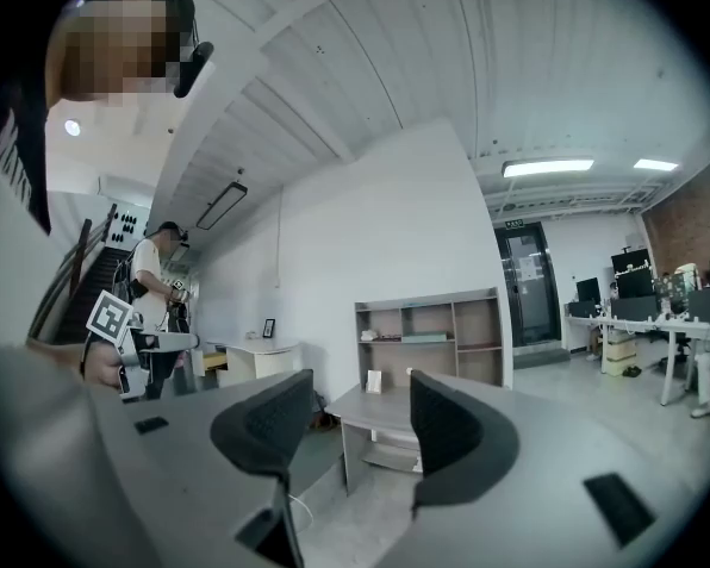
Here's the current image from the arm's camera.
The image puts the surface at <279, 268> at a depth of 1.8 metres.
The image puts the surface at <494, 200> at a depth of 2.1 metres.
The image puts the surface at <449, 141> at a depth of 1.1 metres.
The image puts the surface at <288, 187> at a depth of 2.0 metres.
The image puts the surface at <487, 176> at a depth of 1.7 metres.
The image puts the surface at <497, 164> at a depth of 1.5 metres.
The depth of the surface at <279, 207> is 2.0 metres.
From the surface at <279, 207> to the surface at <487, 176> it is 2.6 metres.
